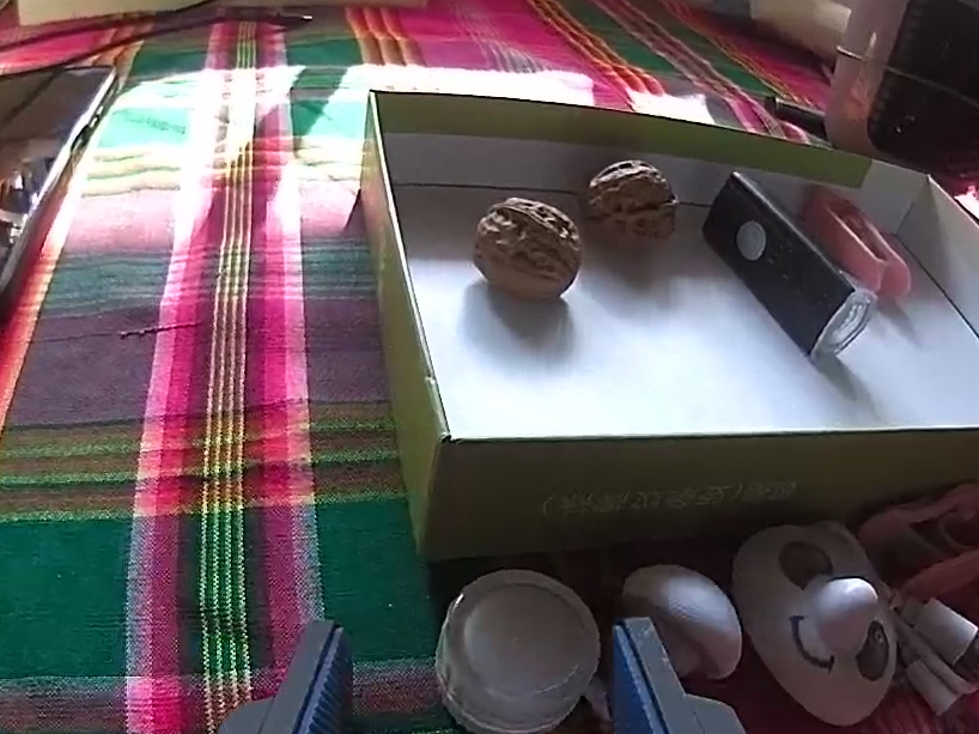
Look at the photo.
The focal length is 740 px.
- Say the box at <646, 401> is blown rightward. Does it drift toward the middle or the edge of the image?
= the edge
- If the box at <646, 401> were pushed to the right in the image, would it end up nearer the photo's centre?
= no
